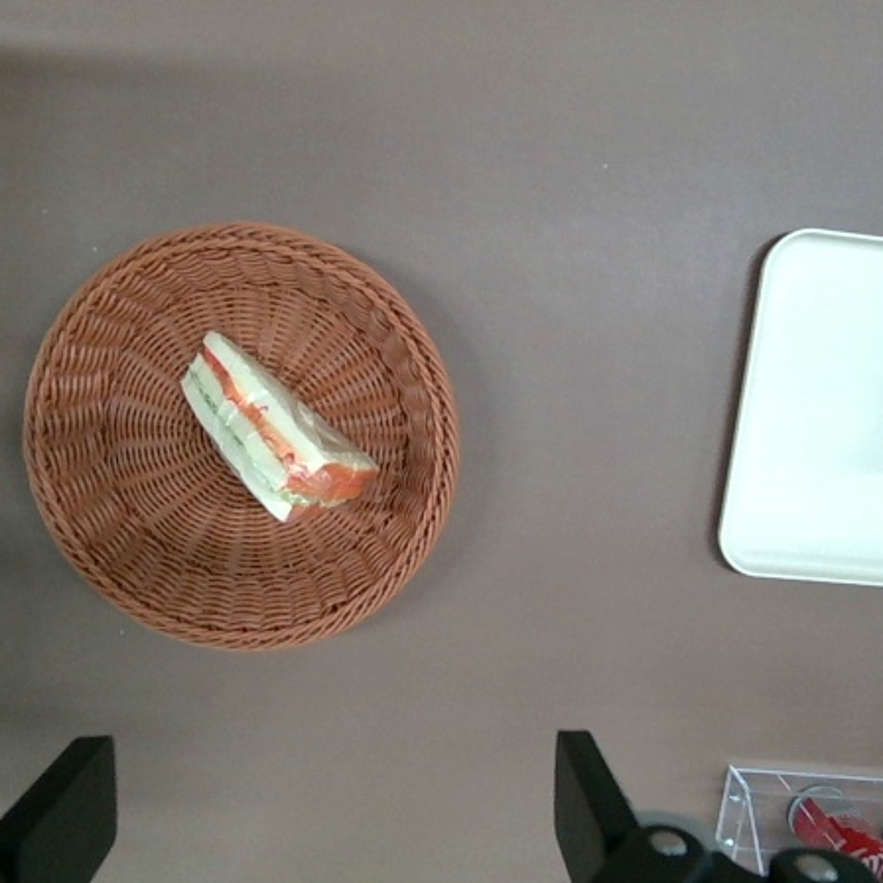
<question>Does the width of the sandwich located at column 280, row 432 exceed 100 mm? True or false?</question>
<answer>False.</answer>
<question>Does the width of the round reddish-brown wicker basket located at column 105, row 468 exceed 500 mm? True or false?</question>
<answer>False.</answer>
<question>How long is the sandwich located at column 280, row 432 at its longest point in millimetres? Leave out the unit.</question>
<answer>148</answer>
